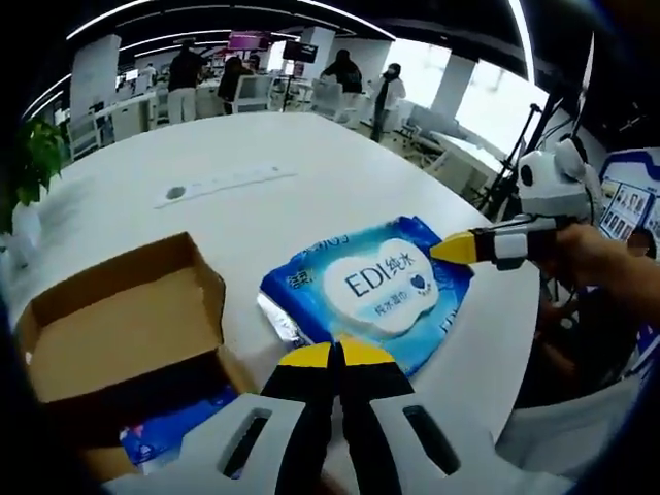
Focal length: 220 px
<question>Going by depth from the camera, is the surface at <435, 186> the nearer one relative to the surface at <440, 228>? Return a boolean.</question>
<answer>False</answer>
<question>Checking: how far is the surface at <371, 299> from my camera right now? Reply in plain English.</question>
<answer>The depth of the surface at <371, 299> is 0.14 m.</answer>
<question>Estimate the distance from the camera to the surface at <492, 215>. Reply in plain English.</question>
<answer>The distance from the camera to the surface at <492, 215> is 0.81 m.</answer>
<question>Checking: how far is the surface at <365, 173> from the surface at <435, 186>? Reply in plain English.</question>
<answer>The direct distance between the surface at <365, 173> and the surface at <435, 186> works out to 0.24 m.</answer>
